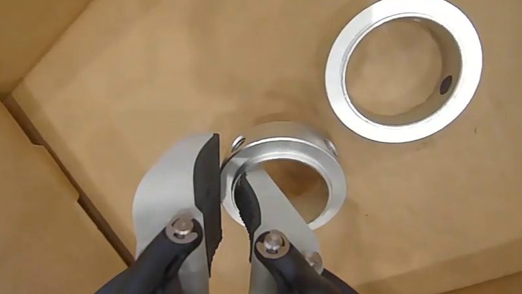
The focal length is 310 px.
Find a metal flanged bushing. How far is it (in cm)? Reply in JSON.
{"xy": [456, 34], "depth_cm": 9.4}
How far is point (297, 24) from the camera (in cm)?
11.8
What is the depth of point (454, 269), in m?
0.134
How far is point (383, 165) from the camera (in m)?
0.127
